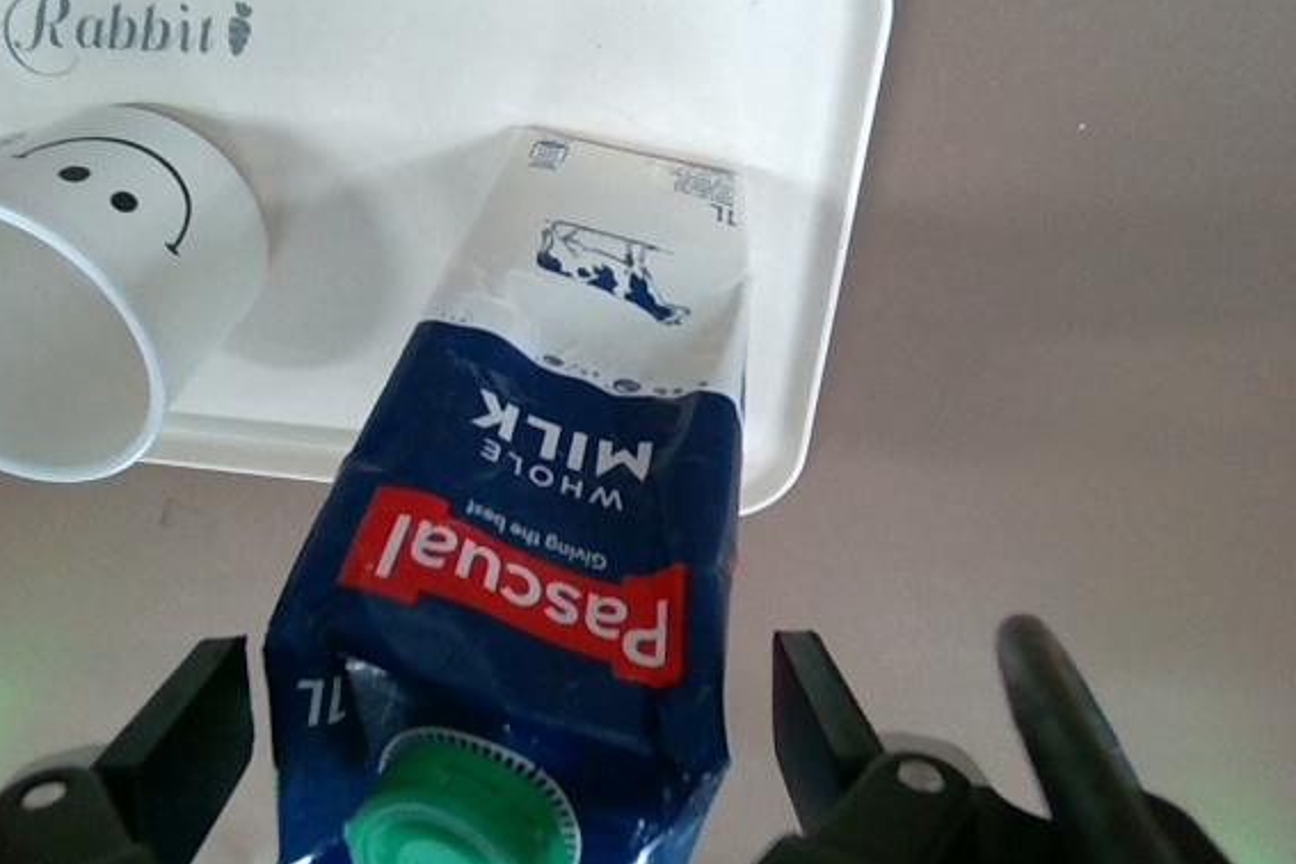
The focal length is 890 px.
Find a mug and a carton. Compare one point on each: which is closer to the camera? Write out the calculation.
Mug: pixel (51, 312), depth ≈ 28.9 cm
Carton: pixel (540, 552), depth ≈ 14.3 cm
Compare the depths: 14.3 < 28.9
Closer: carton
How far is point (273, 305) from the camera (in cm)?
32.6
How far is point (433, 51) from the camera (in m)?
0.269
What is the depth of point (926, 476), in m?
0.330
